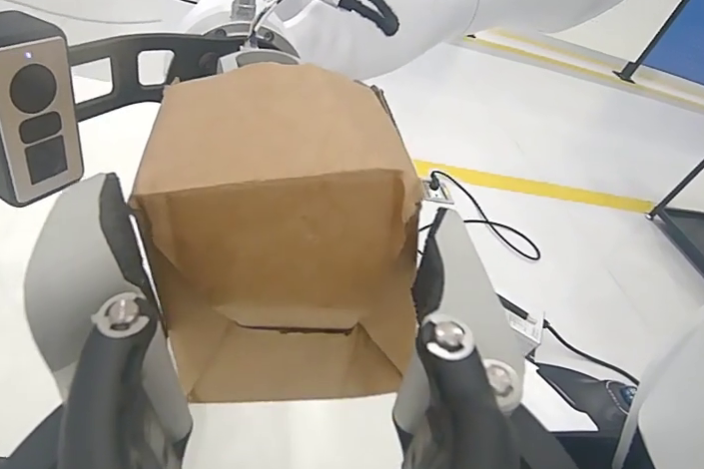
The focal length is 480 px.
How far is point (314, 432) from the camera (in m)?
0.336
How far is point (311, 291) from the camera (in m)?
0.118
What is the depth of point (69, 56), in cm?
17.6
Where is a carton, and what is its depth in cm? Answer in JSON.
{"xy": [278, 202], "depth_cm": 10.7}
